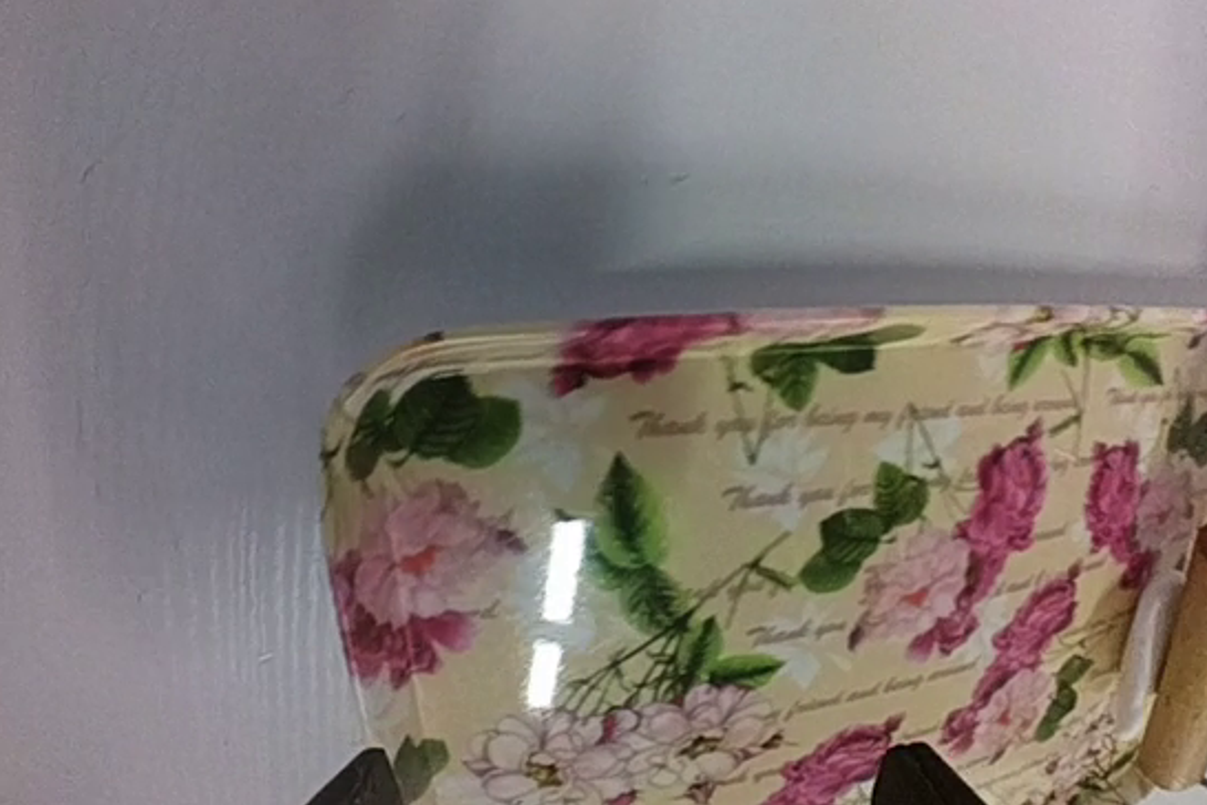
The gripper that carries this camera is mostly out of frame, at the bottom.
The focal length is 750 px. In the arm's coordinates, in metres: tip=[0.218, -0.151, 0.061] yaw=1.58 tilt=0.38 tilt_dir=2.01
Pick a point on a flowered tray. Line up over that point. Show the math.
Flowered tray: at (668, 565)
Going straight down, the gripper lands at: (548, 586)
Offset right in the image ~ 0.026 m
Offset up in the image ~ 0.001 m
Image right, in the arm's axes = (cos(yaw), sin(yaw)) = (cos(1.58), sin(1.58)) = (-0.009, 1.000)
Image up, in the arm's axes = (-sin(yaw), cos(yaw)) = (-1.000, -0.009)
Move = offset right * image right + offset up * image up = 0.026 * (-0.009, 1.000) + 0.001 * (-1.000, -0.009) = (-0.001, 0.026) m
New position = tip + move = (0.218, -0.151) + (-0.001, 0.026) = (0.217, -0.125) m
Distance to move = sqrt((-0.001)**2 + 0.026**2) = 0.026 m
Lined up before moving (within 0.02 m)? 0.026 >= 0.02, so no
